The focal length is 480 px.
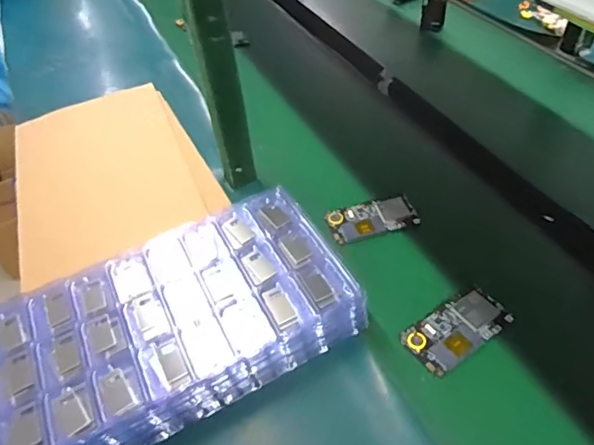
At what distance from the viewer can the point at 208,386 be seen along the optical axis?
18.69 inches

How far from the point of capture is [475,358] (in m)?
0.63

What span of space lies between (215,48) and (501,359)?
521 mm

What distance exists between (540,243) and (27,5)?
4.742 feet

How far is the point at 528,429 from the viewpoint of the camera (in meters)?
0.56

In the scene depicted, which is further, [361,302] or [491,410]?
[491,410]

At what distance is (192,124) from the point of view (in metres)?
1.00

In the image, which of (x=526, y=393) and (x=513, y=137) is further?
(x=513, y=137)

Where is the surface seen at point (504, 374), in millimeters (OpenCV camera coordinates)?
(262, 192, 597)

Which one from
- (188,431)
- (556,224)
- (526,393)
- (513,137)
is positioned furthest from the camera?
(513,137)

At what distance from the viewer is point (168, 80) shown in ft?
3.29

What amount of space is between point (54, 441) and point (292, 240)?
0.31 metres

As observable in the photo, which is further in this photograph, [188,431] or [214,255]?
[214,255]

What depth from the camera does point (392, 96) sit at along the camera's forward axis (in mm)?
893

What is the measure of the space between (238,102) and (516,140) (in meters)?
0.61

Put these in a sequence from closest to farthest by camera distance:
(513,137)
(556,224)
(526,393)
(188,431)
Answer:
(188,431), (526,393), (556,224), (513,137)

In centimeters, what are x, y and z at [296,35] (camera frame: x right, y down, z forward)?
(-0.2, -41.2, 108.0)

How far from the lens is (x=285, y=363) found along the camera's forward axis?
50.9 centimetres

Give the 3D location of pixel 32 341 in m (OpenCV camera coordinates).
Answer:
(-0.282, 0.128, 0.519)

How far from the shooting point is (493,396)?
1.959ft

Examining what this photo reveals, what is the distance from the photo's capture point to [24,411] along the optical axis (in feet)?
1.53

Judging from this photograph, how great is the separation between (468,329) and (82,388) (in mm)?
417

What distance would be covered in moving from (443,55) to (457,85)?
2.79 inches
